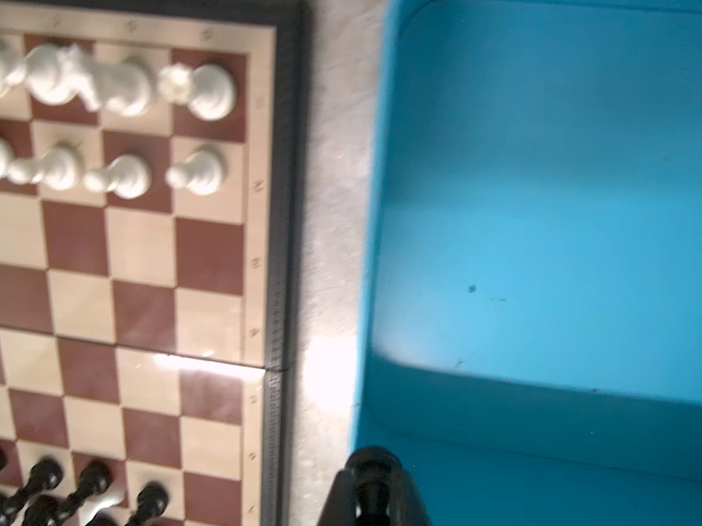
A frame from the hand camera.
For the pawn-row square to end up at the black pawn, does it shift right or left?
right
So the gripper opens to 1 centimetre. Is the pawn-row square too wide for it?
Yes
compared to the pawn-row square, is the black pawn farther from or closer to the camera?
closer
